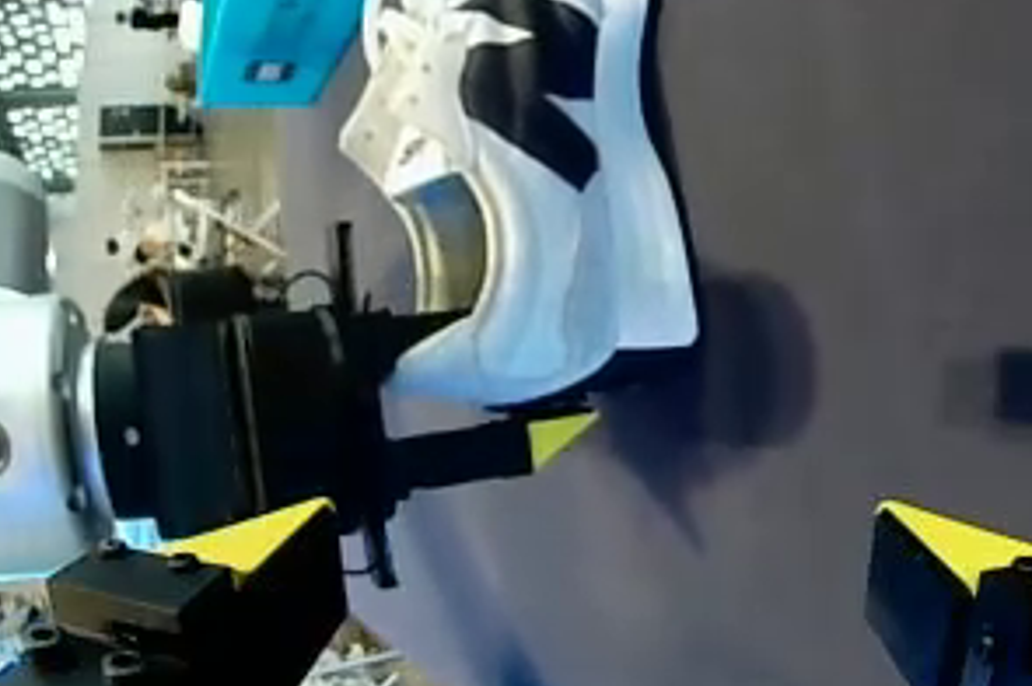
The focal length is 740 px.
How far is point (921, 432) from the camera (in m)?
0.219
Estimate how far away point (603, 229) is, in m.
0.295
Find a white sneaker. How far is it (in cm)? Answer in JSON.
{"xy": [502, 138], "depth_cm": 27.5}
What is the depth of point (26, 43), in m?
5.505
